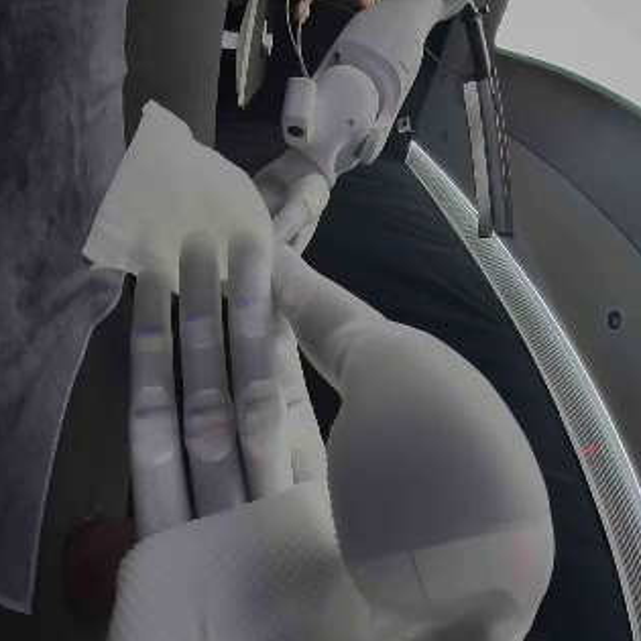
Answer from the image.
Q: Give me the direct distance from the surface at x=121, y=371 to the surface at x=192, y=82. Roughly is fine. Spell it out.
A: Four hundred three millimetres
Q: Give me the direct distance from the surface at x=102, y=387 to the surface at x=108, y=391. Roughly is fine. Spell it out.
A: Sixteen millimetres
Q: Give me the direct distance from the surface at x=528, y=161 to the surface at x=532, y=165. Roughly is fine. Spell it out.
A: Forty-two millimetres
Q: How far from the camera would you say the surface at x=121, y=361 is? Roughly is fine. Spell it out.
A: Two hundred eighty-one millimetres
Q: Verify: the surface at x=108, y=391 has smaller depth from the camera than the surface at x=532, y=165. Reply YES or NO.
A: YES
